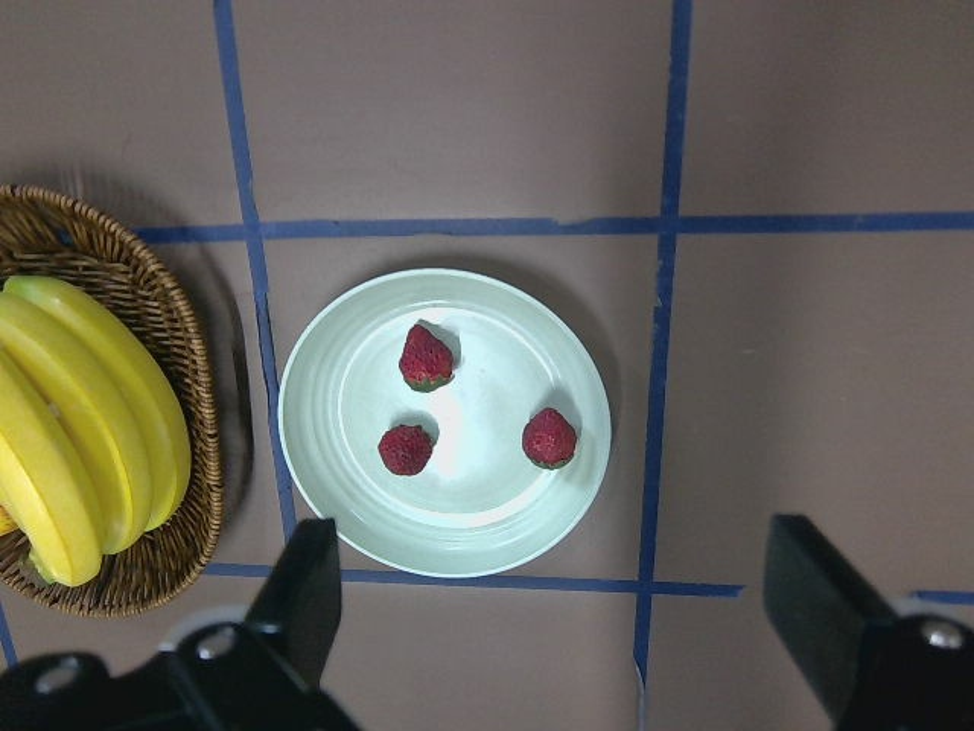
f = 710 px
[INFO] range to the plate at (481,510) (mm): 450
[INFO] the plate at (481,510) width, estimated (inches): 7.7
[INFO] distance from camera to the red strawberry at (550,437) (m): 0.404
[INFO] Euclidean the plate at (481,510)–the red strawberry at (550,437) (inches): 3.1
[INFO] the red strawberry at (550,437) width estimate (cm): 3.1
